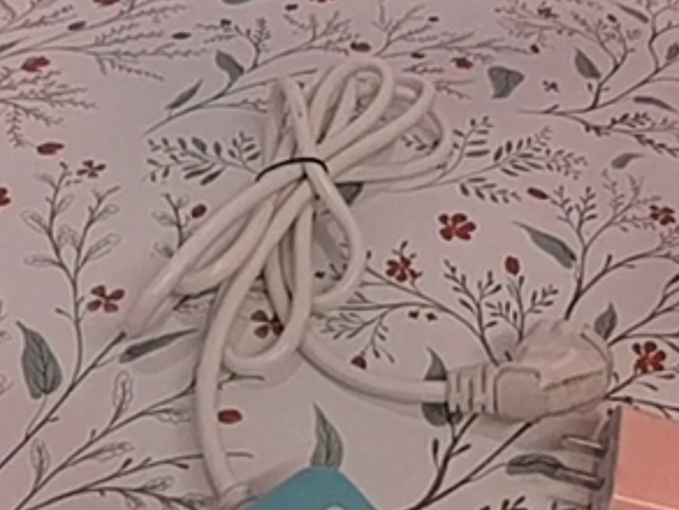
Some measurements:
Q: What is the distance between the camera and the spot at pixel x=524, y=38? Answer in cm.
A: 45 centimetres.
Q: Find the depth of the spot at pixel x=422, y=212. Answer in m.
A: 0.33 metres.
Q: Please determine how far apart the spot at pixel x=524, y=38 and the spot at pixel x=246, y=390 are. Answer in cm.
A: 29 centimetres.
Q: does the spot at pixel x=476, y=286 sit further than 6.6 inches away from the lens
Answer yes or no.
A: Yes.
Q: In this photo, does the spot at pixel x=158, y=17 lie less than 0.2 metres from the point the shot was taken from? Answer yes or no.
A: No.
